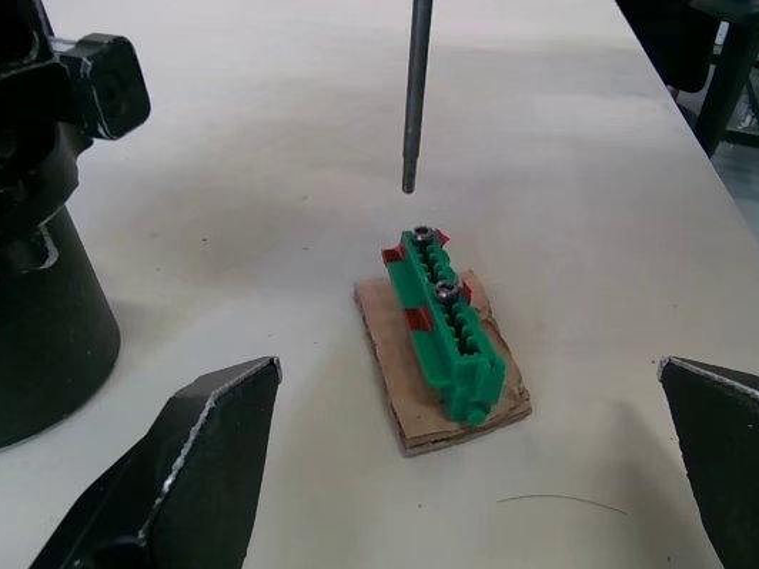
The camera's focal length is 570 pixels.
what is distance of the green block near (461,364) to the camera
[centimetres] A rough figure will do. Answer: Maybe 10 centimetres.
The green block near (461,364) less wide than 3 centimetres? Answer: yes
